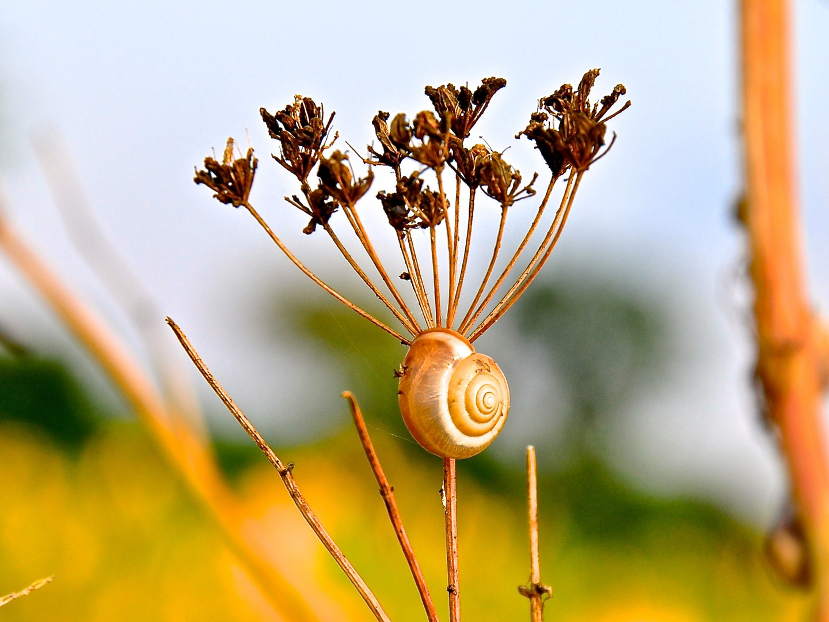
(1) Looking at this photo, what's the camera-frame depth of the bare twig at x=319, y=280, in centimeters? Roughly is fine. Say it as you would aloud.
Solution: Twelve centimetres.
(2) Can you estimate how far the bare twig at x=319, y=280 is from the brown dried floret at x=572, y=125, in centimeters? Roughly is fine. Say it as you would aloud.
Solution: Three centimetres.
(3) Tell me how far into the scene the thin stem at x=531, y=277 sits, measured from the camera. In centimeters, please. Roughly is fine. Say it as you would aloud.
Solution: Thirteen centimetres.
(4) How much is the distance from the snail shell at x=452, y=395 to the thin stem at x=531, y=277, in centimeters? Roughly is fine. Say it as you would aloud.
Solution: Two centimetres.
